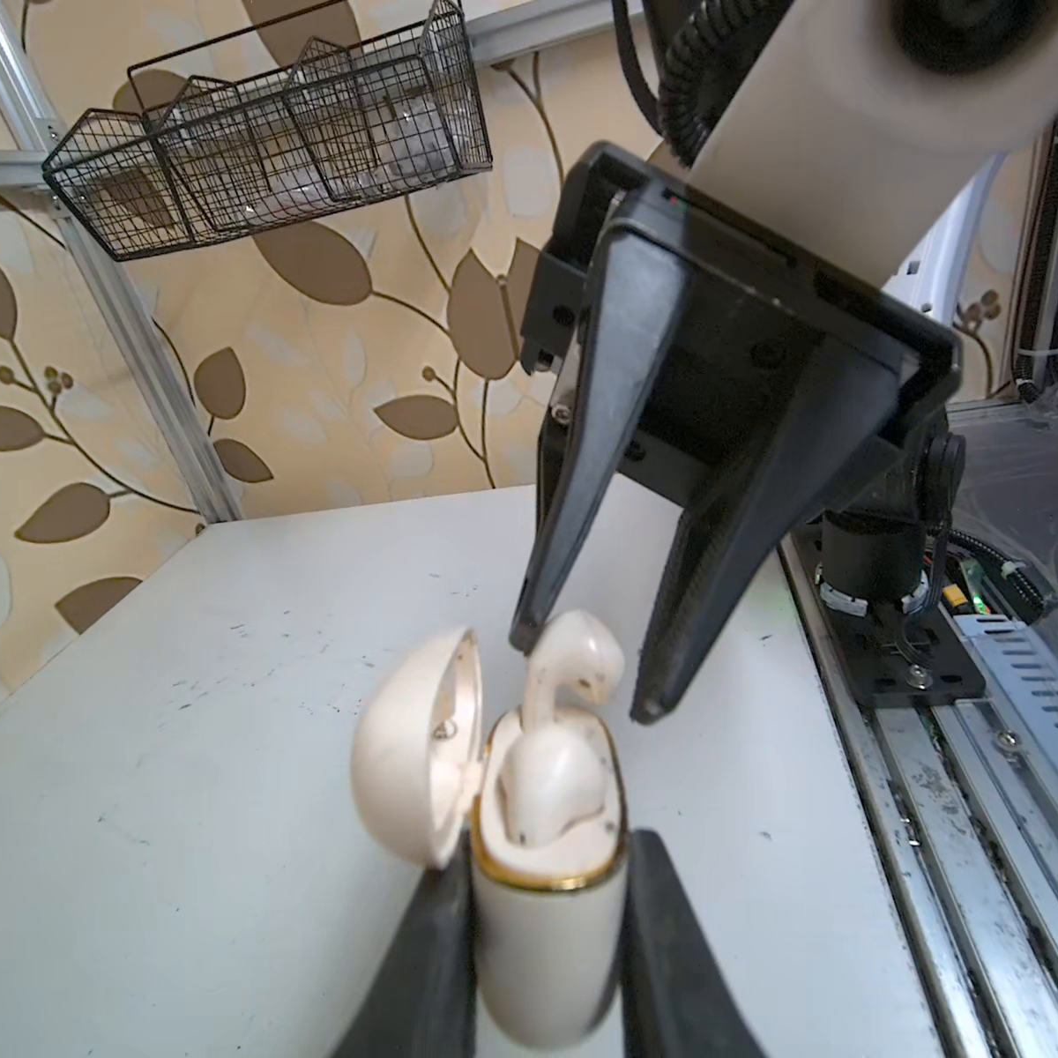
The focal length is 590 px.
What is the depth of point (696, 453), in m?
0.161
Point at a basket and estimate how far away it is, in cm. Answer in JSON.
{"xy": [131, 160], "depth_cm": 62.3}
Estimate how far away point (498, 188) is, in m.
0.627
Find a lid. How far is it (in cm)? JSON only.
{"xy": [420, 725], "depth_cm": 7.9}
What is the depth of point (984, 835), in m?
0.282
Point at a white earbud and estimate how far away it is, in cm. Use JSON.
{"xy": [555, 780], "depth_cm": 7.9}
